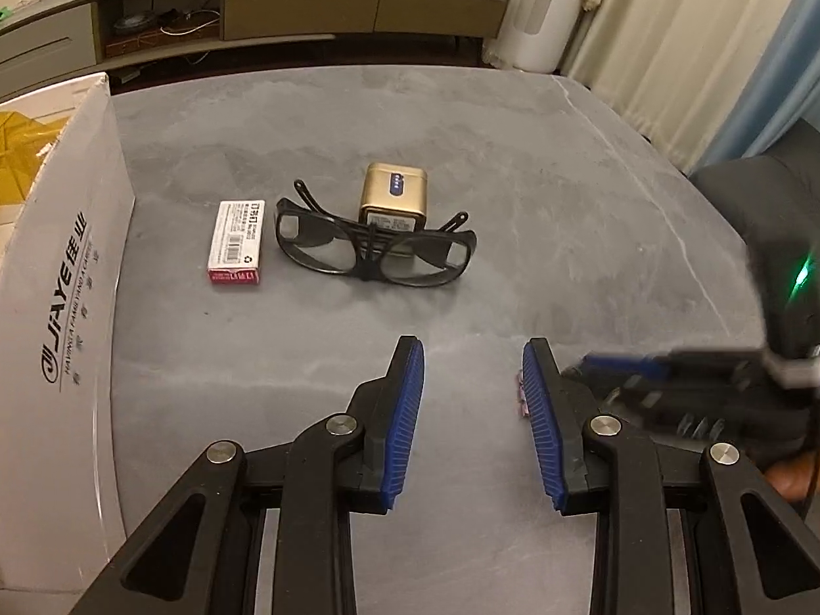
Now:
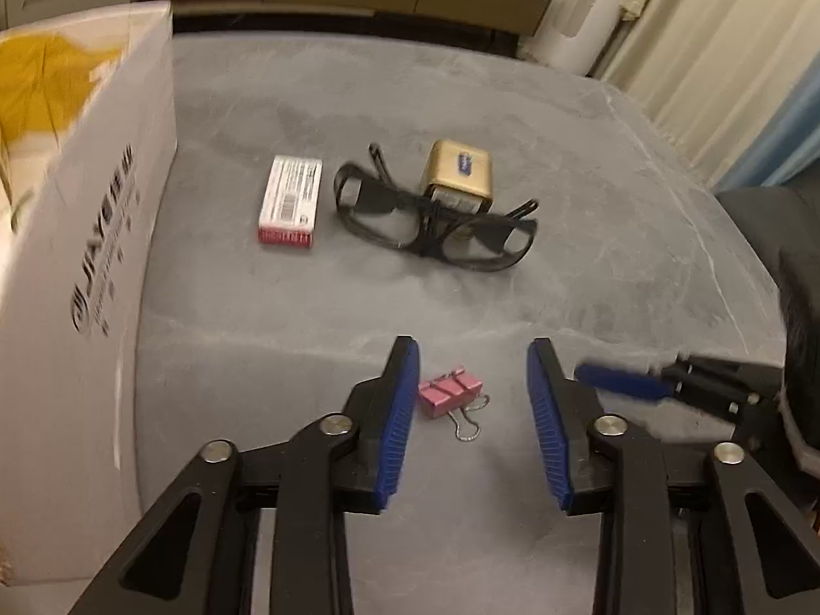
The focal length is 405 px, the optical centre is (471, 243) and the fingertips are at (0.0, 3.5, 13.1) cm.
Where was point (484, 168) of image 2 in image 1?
[418, 185]
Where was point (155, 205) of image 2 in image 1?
[117, 260]
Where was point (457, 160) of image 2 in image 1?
[389, 182]
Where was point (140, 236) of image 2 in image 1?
[103, 291]
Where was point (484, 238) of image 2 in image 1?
[425, 254]
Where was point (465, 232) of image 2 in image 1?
[404, 251]
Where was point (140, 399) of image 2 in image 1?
[118, 441]
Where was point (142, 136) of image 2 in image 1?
[92, 200]
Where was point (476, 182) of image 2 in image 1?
[409, 201]
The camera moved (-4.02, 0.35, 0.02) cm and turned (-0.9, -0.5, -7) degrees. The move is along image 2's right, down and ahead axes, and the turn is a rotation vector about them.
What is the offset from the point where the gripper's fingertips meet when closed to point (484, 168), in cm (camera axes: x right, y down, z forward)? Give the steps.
In image 1: (418, 185)
Lens distortion: small
Corrected for the turn = (418, 185) rotated by (0.9, 0.5, 7) degrees = (429, 173)
Parallax in x = 429 - 484 = -55 px
Pixels from centre = 429 - 471 = -42 px
Depth = (focal length * move right - pixels from centre * move ahead) / parallax = (405 * (-4.02) - (-42) * 0.02) / (-55) = (-1628.1 - (-0.84)) / (-55) = -1627.26 / (-55) = 29.6 cm
Right of the camera = (x - centre x) * depth / focal length = (484 - 471) * 29.6 / 405 = 1.0 cm
Down from the camera = (y - centre y) * depth / focal length = (168 - 243) * 29.6 / 405 = -5.5 cm
Offset = (right, down, depth) - fingertips = (1.0, -5.5, 29.6) - (0.0, 3.5, 13.1) = (1.0, -9.0, 16.5) cm
Between the fingers? no
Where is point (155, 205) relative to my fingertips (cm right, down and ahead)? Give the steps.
In image 1: (117, 260)
Lens distortion: too large to triangulate
Depth ≈ 20.9 cm
Right of the camera ≈ -21.2 cm
Down from the camera ≈ -2.5 cm
Offset = (right, down, depth) - fingertips = (-21.2, -2.5, 20.9) - (0.0, 3.5, 13.1) = (-21.2, -6.0, 7.8) cm
Between the fingers? no
